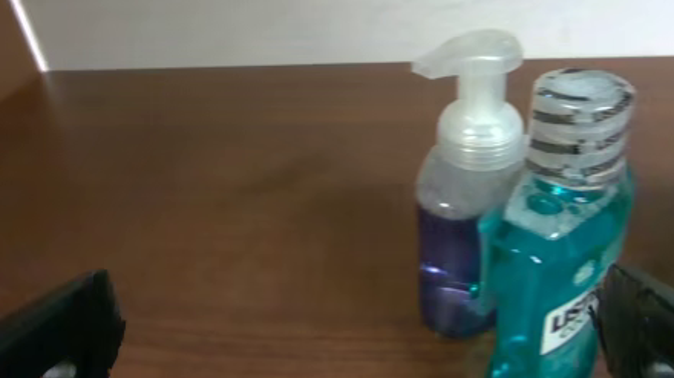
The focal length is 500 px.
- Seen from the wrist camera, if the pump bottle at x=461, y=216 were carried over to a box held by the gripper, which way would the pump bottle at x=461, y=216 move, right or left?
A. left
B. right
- A
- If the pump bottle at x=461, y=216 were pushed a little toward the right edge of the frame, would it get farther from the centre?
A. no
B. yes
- B
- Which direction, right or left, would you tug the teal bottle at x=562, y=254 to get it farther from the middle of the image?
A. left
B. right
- B
